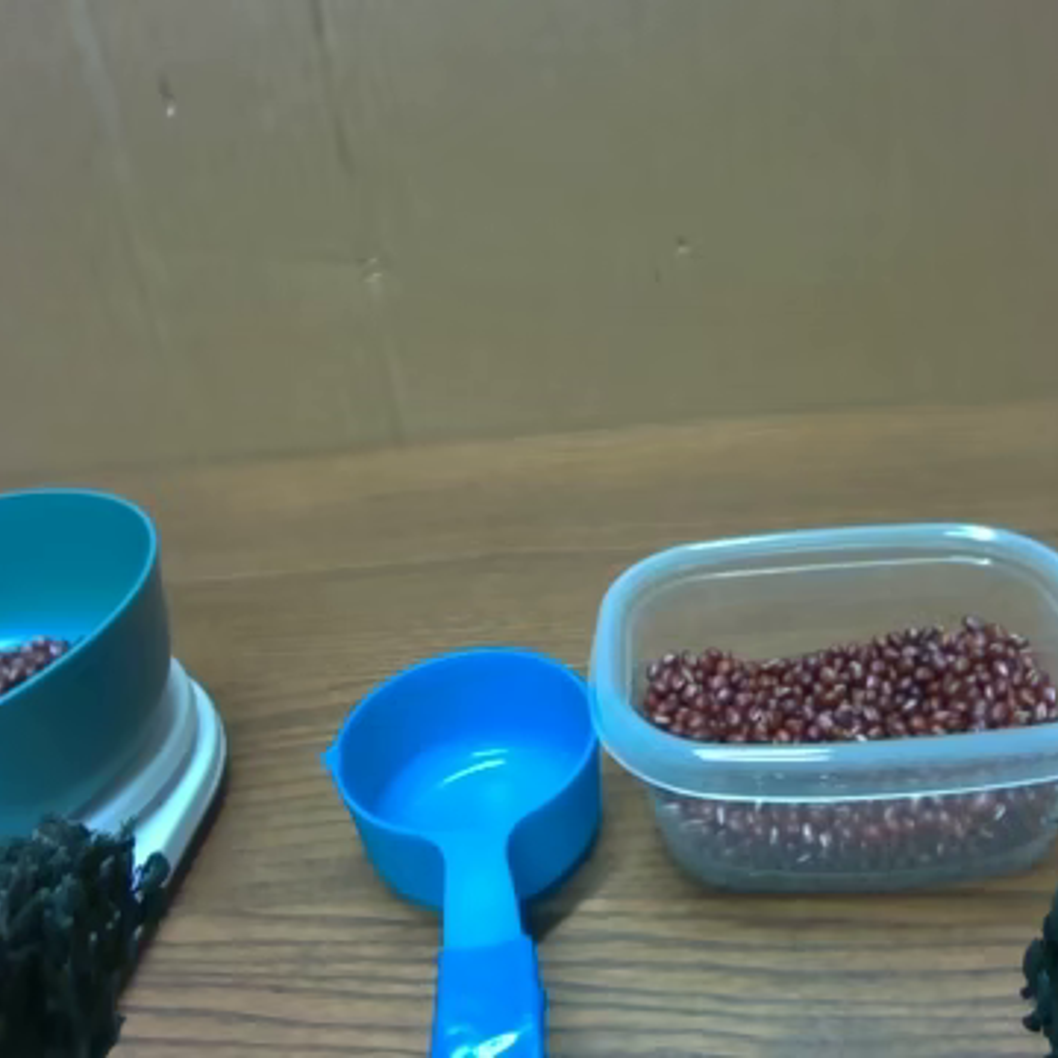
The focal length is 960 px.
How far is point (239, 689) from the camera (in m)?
0.419
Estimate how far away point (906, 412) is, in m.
0.596
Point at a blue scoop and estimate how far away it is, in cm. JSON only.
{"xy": [462, 753], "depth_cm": 35.3}
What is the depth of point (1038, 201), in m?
0.547
